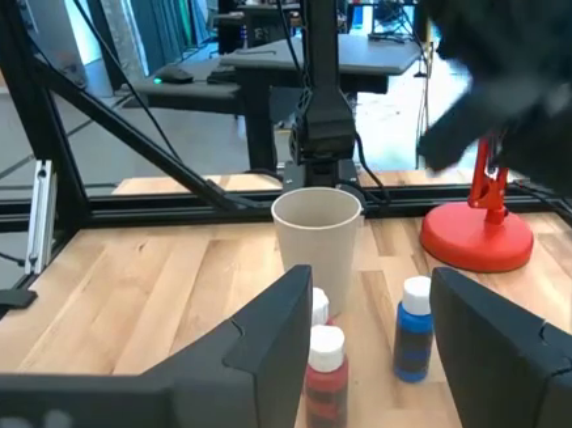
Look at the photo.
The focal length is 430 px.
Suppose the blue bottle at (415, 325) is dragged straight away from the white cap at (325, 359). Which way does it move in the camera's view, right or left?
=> Right
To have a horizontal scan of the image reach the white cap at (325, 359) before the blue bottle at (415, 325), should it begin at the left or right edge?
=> Left
